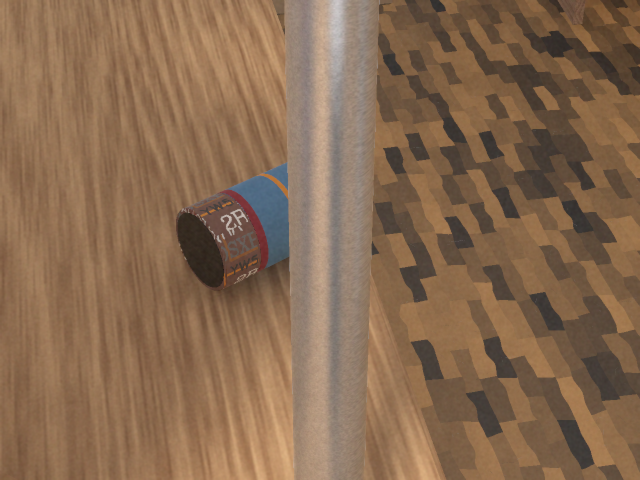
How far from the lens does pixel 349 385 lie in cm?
20.7

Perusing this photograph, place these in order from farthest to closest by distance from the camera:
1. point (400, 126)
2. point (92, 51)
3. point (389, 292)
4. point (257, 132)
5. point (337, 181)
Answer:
point (400, 126)
point (389, 292)
point (92, 51)
point (257, 132)
point (337, 181)

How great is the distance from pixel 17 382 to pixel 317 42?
0.198 meters

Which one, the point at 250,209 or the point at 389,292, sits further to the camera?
the point at 389,292

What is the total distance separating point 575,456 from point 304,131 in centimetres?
100.9

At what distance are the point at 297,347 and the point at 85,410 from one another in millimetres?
139

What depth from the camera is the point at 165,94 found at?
0.452 metres

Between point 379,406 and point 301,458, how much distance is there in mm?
111

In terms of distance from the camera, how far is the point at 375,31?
0.558 ft

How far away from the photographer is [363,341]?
0.669 feet

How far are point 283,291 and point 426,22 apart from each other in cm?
146.4

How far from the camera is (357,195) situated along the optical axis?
0.184 m

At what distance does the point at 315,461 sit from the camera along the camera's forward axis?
8.58 inches

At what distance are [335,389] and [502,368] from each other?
3.410 feet

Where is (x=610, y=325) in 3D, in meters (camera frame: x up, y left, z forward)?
(-0.087, -0.296, 1.275)

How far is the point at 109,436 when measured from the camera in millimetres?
321

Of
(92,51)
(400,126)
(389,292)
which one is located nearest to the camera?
(92,51)

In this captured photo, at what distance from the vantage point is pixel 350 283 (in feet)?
0.635

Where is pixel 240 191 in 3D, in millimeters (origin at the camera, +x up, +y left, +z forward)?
(14, 23, 361)

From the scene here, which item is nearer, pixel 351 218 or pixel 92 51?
pixel 351 218

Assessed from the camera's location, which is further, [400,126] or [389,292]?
[400,126]

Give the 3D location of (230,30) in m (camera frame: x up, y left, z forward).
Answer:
(0.082, 0.035, 0.490)

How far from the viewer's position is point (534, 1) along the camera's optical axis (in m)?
1.835
